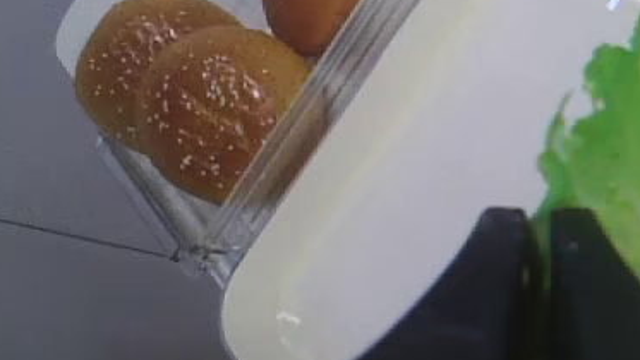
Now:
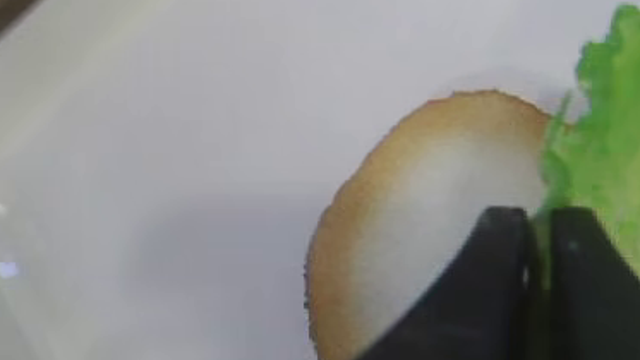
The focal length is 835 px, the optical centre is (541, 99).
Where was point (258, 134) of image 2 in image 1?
[458, 240]
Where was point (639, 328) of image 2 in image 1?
on the gripper
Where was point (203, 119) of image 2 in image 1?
[419, 234]
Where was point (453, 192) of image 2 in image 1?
hidden
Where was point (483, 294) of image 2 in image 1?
on the gripper
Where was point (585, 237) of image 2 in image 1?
on the gripper
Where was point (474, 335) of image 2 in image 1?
on the gripper
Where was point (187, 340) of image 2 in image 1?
out of view
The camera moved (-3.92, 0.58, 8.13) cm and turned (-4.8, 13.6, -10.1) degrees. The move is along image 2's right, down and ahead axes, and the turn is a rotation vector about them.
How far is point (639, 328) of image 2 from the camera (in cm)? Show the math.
Match in image 1: it moves with the camera, so can't triangulate
Estimated depth ≈ 8.3 cm
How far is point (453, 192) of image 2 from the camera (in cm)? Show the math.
Match in image 1: hidden, so can't triangulate
Estimated depth ≈ 23.2 cm
